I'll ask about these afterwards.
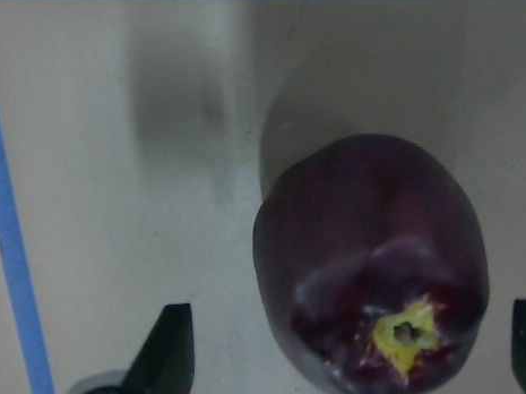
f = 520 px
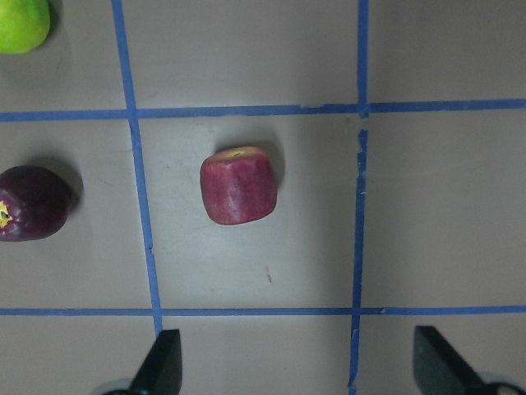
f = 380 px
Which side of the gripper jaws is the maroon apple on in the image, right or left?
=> left
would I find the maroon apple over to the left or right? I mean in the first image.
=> right
